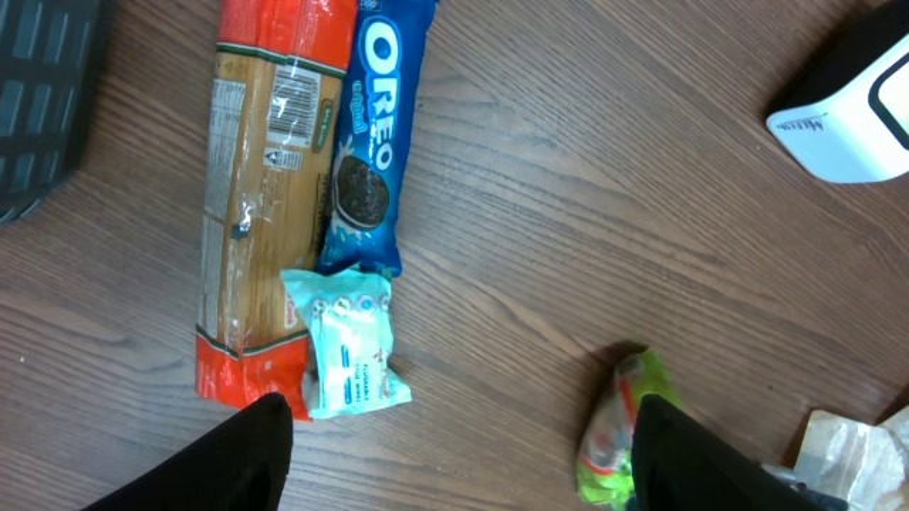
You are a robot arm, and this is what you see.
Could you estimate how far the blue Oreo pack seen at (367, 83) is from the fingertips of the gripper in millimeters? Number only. 240
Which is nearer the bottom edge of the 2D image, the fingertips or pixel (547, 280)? the fingertips
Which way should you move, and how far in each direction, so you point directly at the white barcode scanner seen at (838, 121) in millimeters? 265 right, 17 up
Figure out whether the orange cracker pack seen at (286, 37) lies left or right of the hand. left
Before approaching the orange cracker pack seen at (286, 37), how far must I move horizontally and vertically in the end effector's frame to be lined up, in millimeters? 95 left, 69 up
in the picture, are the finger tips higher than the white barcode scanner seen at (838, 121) no
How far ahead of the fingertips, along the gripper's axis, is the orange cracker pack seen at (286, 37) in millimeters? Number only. 215
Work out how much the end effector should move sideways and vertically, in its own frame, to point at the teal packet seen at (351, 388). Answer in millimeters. 73 left, 153 down
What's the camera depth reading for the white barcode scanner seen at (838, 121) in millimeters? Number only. 316
